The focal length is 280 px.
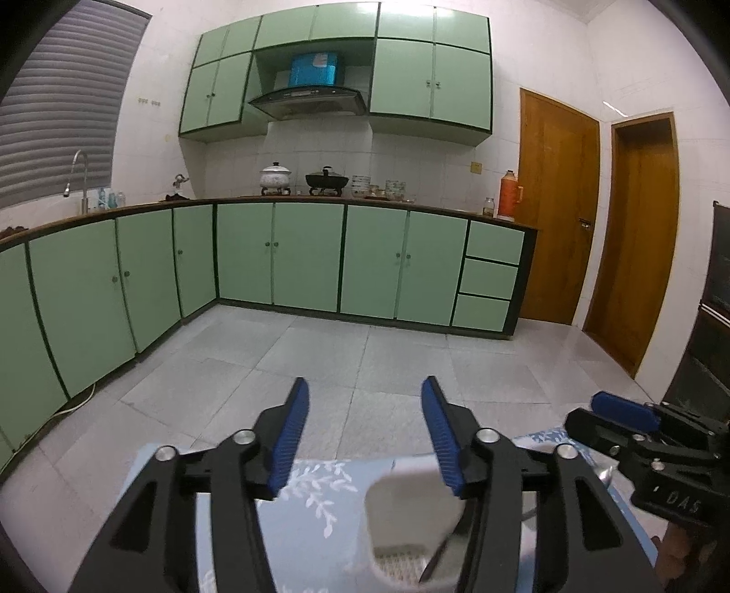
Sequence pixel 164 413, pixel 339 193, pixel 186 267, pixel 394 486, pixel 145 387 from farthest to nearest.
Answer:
pixel 339 193, pixel 186 267, pixel 145 387, pixel 164 413, pixel 394 486

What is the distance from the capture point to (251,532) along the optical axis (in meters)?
0.045

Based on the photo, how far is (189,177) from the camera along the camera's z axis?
1858 mm

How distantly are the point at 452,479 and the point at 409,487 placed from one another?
78mm

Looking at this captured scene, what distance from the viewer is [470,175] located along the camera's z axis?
186.7cm

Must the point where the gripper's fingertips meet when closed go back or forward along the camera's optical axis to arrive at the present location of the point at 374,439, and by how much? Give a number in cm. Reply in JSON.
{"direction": "forward", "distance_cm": 79.8}

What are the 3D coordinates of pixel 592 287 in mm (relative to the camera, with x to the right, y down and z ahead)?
(2079, -207, 1932)

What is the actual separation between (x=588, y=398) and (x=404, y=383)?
1078 millimetres

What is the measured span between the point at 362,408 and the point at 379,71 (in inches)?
75.28

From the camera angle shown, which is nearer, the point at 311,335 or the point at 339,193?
the point at 311,335

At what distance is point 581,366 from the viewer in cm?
146.1

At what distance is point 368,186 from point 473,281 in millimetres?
874

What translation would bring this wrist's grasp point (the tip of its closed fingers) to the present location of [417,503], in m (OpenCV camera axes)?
(0.031, 0.080, 0.005)

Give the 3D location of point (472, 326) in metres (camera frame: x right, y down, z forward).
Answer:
(0.702, 0.106, 1.734)

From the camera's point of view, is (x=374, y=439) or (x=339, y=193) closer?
(x=374, y=439)

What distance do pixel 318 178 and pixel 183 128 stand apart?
129.1cm

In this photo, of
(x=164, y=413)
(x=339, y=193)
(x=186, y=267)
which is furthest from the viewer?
(x=339, y=193)

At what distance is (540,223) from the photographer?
1.914 meters

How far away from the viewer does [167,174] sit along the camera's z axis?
1593 millimetres

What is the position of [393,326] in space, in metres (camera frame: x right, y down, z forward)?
(0.185, 0.105, 1.806)

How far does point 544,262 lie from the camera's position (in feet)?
6.651

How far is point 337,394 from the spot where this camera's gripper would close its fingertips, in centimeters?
106.8

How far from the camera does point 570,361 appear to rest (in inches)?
59.84

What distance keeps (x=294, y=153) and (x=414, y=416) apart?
2.064m

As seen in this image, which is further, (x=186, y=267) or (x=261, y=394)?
(x=186, y=267)

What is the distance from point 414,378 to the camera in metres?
1.297

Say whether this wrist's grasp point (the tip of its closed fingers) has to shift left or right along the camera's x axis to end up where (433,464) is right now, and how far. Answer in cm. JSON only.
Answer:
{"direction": "right", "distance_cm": 4.1}
